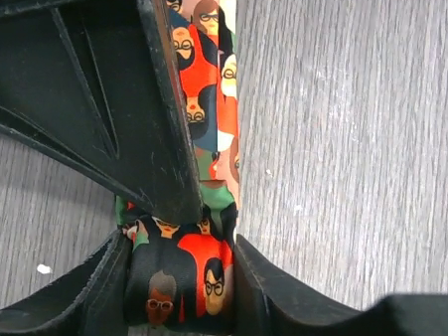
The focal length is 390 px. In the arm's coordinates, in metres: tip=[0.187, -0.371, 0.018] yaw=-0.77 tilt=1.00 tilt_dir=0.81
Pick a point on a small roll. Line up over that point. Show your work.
Small roll: at (178, 292)
Going straight down, the gripper lands at: (179, 242)
Offset right in the image ~ 0.000 m
Offset up in the image ~ -0.016 m
Image right, in the arm's axes = (cos(yaw), sin(yaw)) = (cos(-0.77), sin(-0.77)) = (0.718, -0.696)
Image up, in the arm's axes = (-sin(yaw), cos(yaw)) = (0.696, 0.718)
Move = offset right * image right + offset up * image up = 0.000 * (0.718, -0.696) + (-0.016) * (0.696, 0.718) = (-0.011, -0.011) m
New position = tip + move = (0.187, -0.371) + (-0.011, -0.011) = (0.176, -0.382) m
Distance to move = sqrt((-0.011)**2 + (-0.011)**2) = 0.016 m
Already lined up (within 0.02 m)? 0.016 < 0.02, so yes
